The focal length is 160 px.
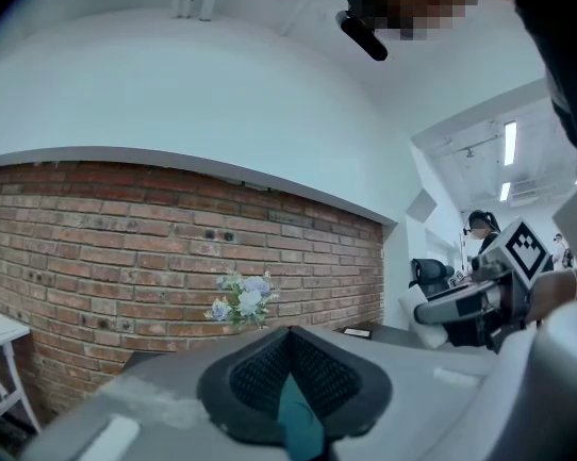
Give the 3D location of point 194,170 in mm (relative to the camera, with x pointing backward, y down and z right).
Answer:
(-506, -217, -331)

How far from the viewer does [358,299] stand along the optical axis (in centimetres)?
83.7

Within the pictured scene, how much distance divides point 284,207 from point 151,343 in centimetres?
74.4

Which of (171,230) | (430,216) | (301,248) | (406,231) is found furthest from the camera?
(430,216)

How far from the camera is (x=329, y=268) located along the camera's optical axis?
774mm

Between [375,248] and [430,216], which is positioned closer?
[375,248]

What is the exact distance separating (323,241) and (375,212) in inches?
13.99

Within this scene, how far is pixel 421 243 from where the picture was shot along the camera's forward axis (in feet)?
3.253

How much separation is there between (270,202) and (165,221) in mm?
418

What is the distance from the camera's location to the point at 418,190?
0.856m

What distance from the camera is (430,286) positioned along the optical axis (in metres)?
0.756

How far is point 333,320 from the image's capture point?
2.387 ft

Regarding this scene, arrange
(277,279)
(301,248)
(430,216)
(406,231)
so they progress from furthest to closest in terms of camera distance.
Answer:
(430,216) → (406,231) → (301,248) → (277,279)

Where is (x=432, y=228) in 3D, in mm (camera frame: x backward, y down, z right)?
(-1240, -43, 1369)

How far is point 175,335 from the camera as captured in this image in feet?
1.331

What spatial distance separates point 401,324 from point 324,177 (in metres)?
0.996

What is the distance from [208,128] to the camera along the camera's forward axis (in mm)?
470

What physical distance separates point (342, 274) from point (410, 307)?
683 millimetres

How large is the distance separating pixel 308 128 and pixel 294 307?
2.683ft

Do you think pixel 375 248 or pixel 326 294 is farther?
pixel 375 248

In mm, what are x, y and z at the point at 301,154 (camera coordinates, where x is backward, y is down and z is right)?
(-642, -317, 56)

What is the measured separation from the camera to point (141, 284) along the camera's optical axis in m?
0.392

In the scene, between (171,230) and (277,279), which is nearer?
(171,230)
